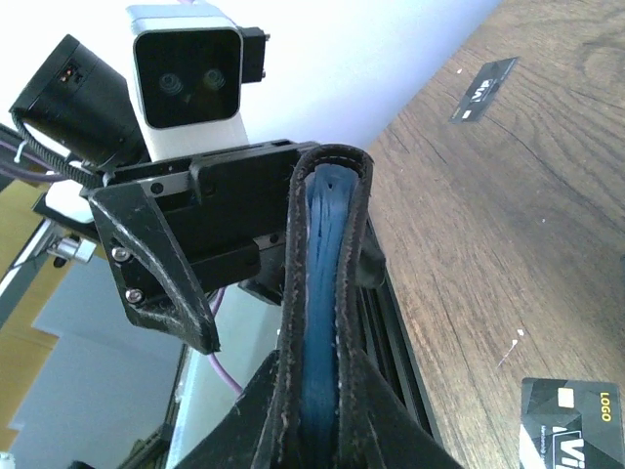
What's the camera's distance to the surface at column 435, row 315? In cm, please. A rough figure will do. Write numbers in words.
Thirty-four centimetres

Depth estimate for the surface at column 404, row 185, please. In cm, please. A rough figure will do. Write numbers in words.
Forty-eight centimetres

Looking at this photo, what's the depth of the surface at column 465, row 149? In cm, please. A rough figure will do. Write numbers in words.
Forty-two centimetres

